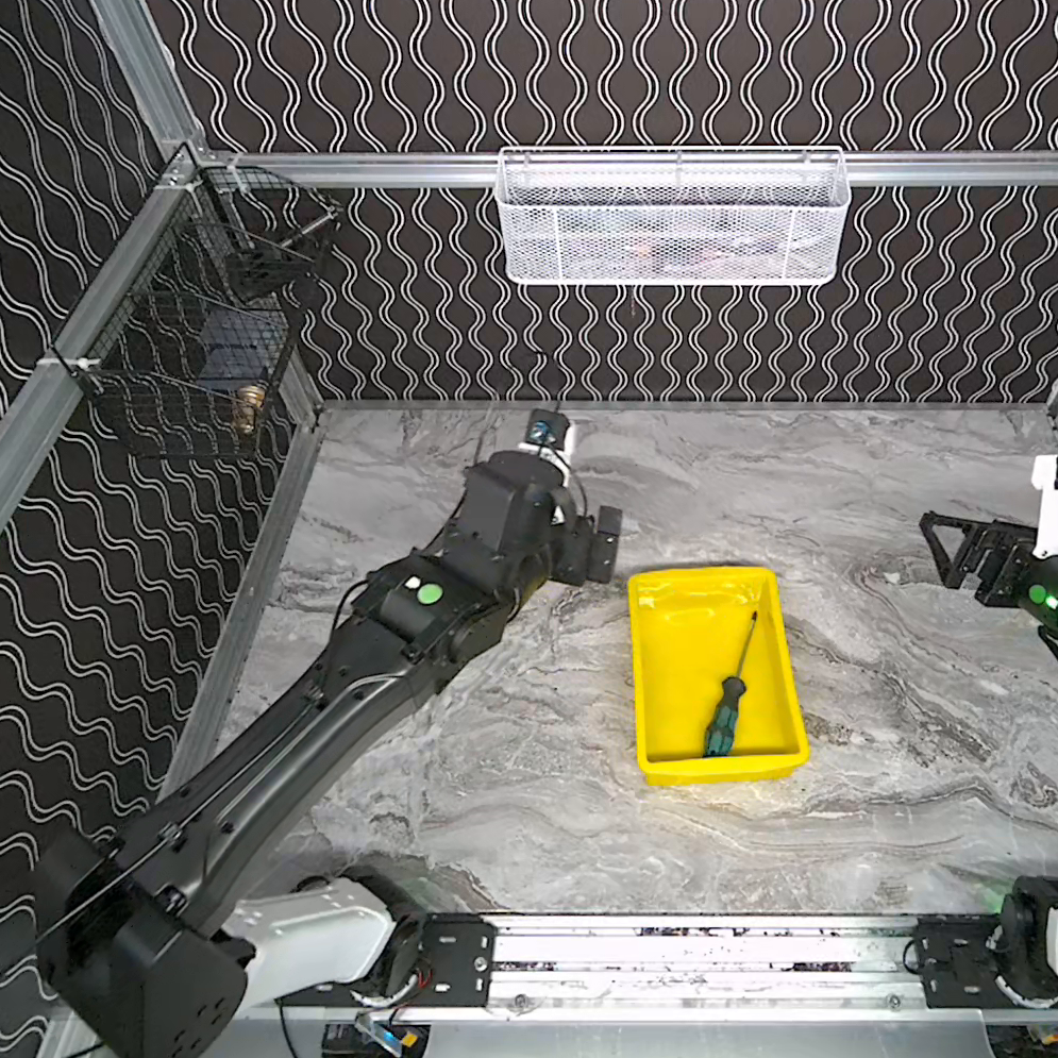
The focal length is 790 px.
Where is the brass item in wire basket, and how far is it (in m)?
(245, 406), 0.836 m
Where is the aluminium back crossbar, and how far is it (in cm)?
(213, 166), 92.9 cm
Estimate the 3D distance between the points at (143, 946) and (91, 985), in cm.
8.2
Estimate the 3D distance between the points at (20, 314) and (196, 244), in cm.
33.5
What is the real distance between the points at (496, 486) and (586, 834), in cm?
47.3
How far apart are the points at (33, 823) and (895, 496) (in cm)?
104.0
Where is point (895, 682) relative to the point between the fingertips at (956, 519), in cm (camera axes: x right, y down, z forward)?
-0.5, 20.1, 17.1
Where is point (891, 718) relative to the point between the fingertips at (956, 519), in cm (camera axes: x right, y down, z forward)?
-1.9, 23.5, 14.2
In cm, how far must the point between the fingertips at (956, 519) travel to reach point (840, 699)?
27.7
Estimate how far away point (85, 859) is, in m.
0.40
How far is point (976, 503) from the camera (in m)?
1.11
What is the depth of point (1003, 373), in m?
1.23
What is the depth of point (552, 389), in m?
1.25
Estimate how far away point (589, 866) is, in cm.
82.0
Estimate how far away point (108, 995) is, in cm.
39.2
